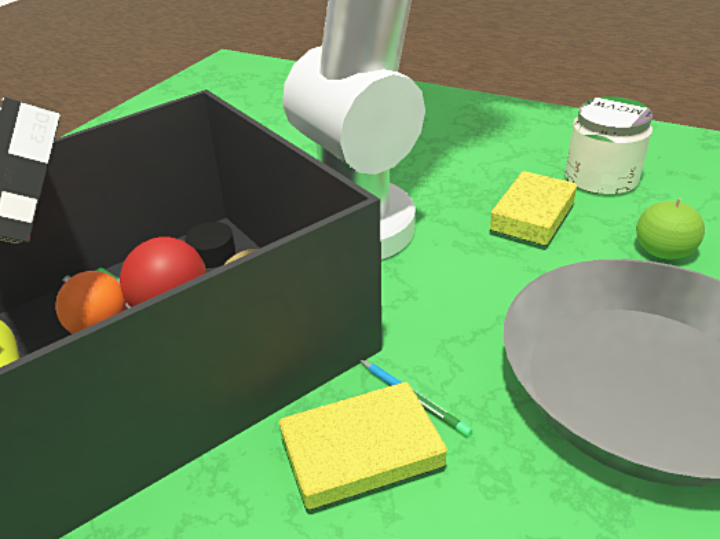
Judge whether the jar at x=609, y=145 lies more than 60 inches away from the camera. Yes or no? No.
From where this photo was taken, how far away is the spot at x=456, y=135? 38.0 inches.
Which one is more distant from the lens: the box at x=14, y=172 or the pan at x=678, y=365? The pan.
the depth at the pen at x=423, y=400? 22.7 inches.
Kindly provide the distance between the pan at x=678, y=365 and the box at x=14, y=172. 22.3 inches.
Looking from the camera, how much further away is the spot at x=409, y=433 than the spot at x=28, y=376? 5.0 inches.
